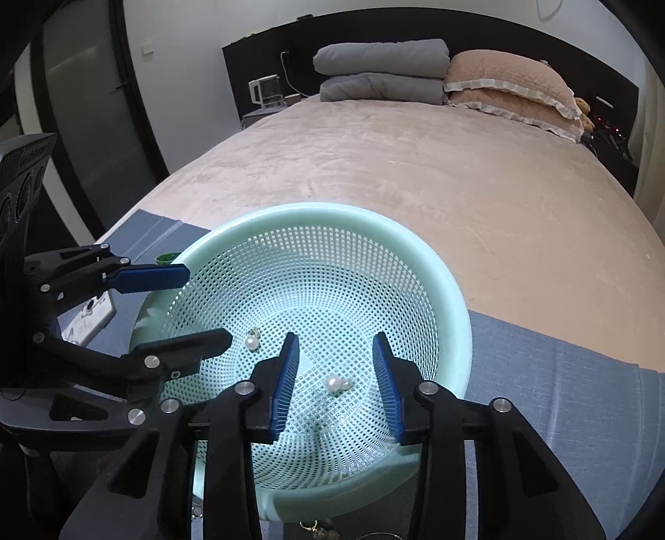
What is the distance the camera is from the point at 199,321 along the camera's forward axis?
0.620 feet

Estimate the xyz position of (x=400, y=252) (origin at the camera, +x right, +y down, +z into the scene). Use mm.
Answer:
(46, -16, 166)

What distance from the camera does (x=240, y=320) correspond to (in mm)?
219

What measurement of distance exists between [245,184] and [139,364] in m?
0.42

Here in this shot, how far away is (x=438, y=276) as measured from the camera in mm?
139

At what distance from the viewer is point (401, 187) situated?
0.35 m

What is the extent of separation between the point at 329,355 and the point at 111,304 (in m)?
0.32

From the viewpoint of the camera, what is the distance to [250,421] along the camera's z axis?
0.07 m

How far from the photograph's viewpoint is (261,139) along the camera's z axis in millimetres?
654

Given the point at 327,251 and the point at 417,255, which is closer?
the point at 417,255

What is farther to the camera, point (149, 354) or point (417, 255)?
point (417, 255)

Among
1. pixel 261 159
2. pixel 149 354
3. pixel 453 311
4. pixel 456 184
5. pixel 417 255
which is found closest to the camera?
pixel 149 354

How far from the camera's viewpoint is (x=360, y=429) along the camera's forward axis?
151 millimetres

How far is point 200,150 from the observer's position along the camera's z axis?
1.57m

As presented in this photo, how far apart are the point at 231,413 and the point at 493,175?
49.3 centimetres

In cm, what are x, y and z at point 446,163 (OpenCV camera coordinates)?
(21.0, -20.6, 40.1)

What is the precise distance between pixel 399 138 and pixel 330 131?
19.9 cm

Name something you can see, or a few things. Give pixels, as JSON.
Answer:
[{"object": "white card", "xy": [94, 314]}, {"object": "mint green mesh basket", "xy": [449, 291]}]
